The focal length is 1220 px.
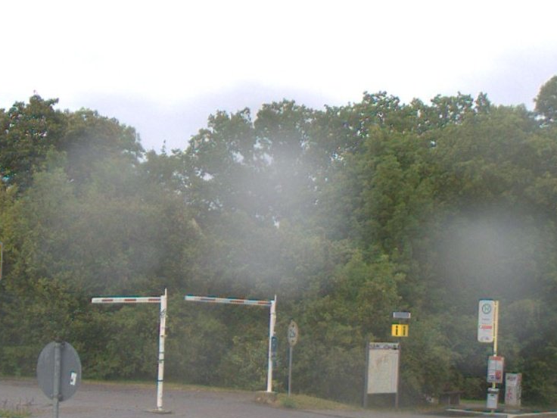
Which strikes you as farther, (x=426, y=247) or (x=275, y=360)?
(x=426, y=247)

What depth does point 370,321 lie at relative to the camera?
41.5 metres

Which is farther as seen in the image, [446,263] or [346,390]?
[446,263]

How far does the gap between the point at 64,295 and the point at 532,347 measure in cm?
2692

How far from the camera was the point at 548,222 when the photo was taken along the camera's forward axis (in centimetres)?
6101

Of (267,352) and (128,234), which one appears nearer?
(267,352)

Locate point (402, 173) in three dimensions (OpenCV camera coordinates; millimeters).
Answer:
(5825, -1559, 59088)

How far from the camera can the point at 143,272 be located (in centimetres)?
4178

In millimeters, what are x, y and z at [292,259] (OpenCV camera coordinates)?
(448, 1616, 41039)

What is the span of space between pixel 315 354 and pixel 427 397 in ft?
19.4

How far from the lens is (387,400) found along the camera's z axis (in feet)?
132

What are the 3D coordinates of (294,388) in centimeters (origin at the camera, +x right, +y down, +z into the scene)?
(46, 504, 3592)

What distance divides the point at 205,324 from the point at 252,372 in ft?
7.79

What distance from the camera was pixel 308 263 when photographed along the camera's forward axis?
136 feet

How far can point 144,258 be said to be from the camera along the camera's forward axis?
140 ft

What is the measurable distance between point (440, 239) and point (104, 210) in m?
31.3

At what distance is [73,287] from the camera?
1621 inches

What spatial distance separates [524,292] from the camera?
59818 millimetres

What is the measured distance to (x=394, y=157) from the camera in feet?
195

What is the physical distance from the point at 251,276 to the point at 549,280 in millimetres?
22988

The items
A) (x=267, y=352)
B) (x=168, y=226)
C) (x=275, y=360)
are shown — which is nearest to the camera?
(x=275, y=360)

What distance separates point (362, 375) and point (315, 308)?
99.5 inches

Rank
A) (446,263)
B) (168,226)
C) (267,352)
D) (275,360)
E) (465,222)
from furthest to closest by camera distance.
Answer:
(446,263), (465,222), (168,226), (267,352), (275,360)
